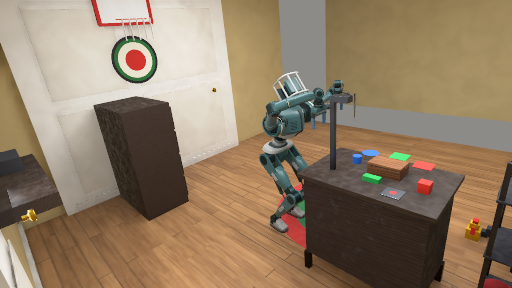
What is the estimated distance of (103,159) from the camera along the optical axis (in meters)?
3.301

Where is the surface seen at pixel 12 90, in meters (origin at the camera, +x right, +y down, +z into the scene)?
(-2.334, -0.513, 2.710)

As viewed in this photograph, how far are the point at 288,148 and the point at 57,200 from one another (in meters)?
1.661

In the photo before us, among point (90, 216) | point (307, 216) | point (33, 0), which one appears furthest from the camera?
point (90, 216)

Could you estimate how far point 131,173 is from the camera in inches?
111.76

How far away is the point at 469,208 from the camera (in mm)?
2632

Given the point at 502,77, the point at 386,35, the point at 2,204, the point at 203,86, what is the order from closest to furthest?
the point at 2,204
the point at 203,86
the point at 502,77
the point at 386,35

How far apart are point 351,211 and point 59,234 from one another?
2856mm

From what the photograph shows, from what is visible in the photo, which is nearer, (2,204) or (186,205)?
(2,204)

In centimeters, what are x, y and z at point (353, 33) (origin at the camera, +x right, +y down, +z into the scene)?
(205.7, -233.1, 596.6)

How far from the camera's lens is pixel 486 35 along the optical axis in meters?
4.475

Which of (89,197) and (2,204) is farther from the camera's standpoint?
(89,197)

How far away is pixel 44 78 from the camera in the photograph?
2775 millimetres

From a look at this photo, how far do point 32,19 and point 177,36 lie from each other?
1488 mm

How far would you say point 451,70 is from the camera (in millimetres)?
4946

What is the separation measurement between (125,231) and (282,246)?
1.570m

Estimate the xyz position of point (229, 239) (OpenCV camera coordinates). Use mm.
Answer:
(-238, 859, 2543)

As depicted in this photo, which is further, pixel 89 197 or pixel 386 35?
pixel 386 35

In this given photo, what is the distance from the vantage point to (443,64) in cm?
500.2

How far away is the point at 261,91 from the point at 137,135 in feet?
9.197

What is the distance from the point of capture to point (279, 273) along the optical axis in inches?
83.76

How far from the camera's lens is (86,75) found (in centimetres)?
301.8

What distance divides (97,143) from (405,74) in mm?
5399
